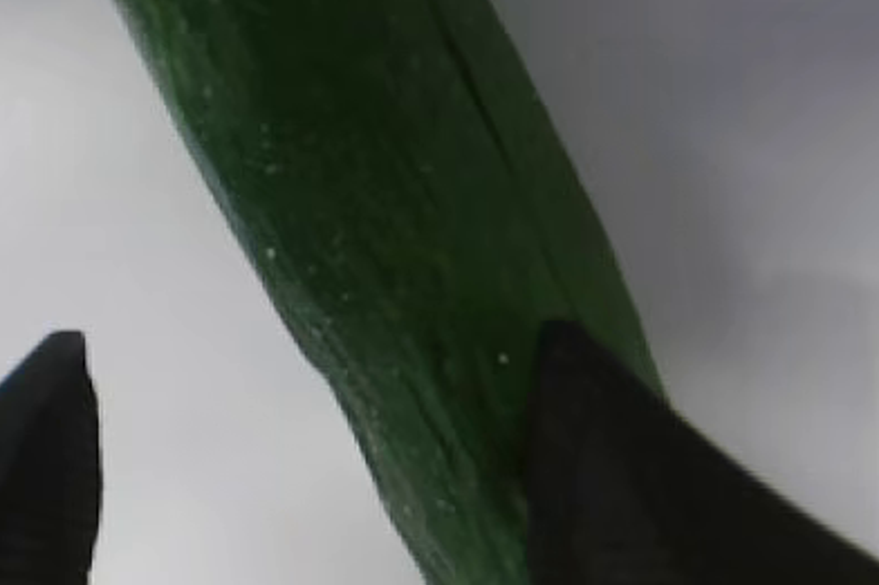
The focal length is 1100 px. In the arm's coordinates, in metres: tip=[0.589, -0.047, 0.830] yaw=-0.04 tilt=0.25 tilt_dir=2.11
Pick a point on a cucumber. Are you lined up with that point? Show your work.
Cucumber: at (335, 189)
Spot straight below the gripper: (347, 259)
Offset right in the image ≈ 0.003 m
Offset up in the image ≈ 0.025 m
Image right, in the arm's axes = (cos(yaw), sin(yaw)) = (cos(-0.04), sin(-0.04)) = (0.999, -0.040)
Image up, in the arm's axes = (-sin(yaw), cos(yaw)) = (0.040, 0.999)
Move = offset right × image right + offset up × image up = 0.003 × (0.999, -0.040) + 0.025 × (0.040, 0.999) = (0.004, 0.025) m
New position = tip + move = (0.589, -0.047) + (0.004, 0.025) = (0.593, -0.022) m
Distance to move = √(0.004² + 0.025²) = 0.025 m
Lined up (within 0.02 m)? 0.025 ≥ 0.02, so no
